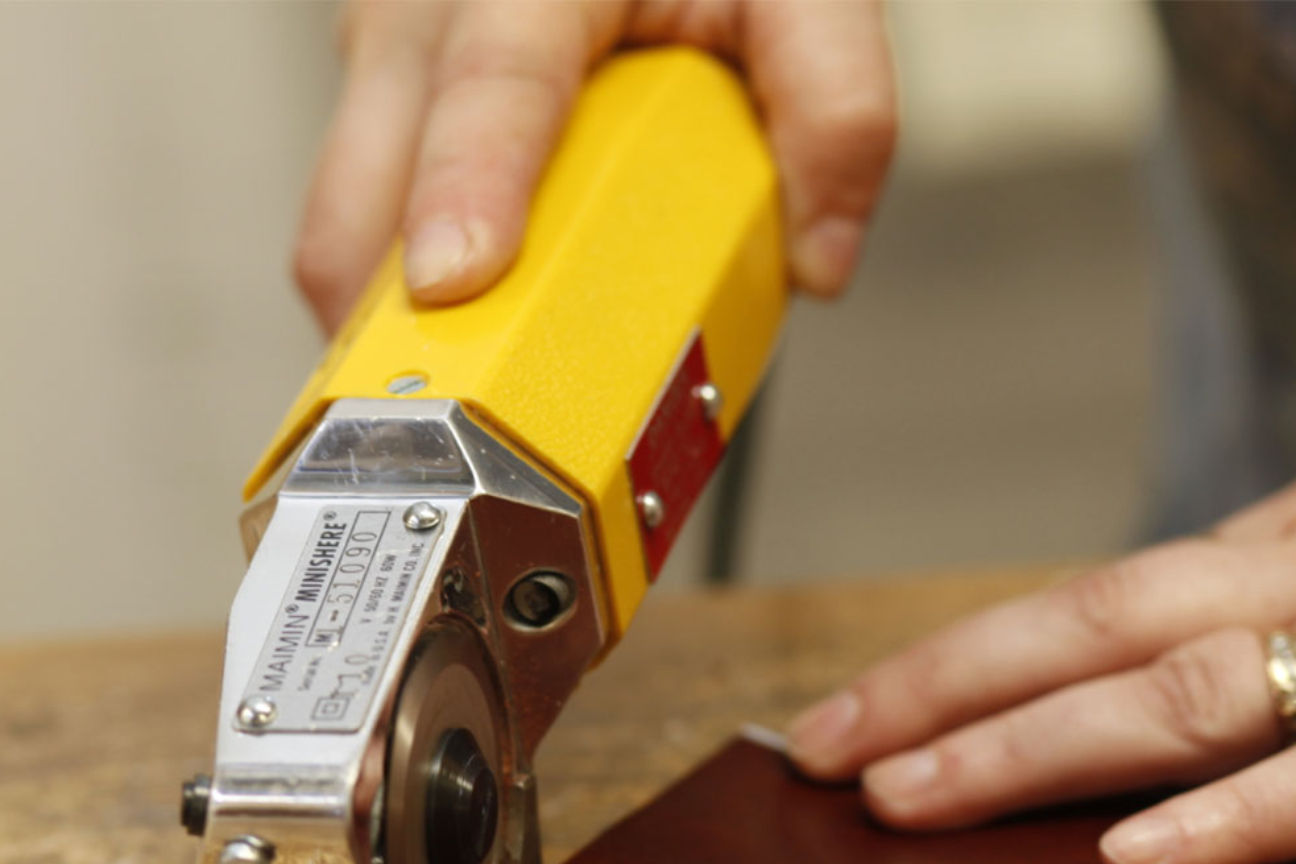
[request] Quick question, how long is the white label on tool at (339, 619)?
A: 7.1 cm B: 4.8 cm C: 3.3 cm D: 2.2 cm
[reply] C
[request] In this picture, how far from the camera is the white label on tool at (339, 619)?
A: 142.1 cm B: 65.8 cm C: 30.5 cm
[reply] C
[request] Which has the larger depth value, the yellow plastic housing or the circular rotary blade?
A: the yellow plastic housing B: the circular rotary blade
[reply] A
